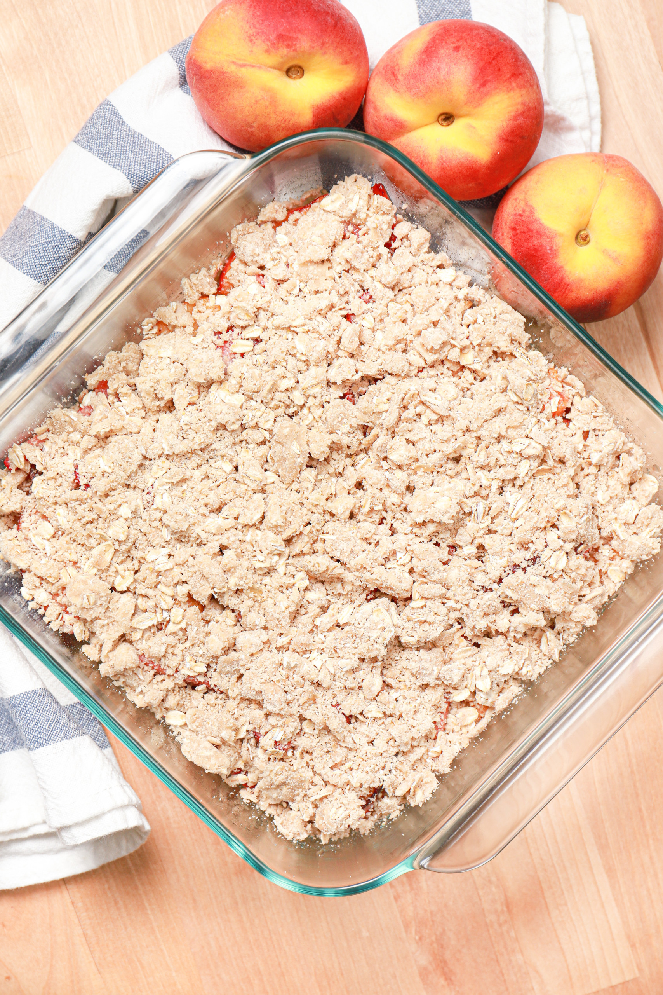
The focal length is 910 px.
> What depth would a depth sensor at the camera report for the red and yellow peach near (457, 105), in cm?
It's about 38.3 cm away.
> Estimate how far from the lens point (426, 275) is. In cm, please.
I'd say 38.3 cm.
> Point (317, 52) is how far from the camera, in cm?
Close to 37.8 cm.
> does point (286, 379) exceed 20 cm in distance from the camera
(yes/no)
Yes
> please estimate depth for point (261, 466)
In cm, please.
Maybe 37.4 cm.
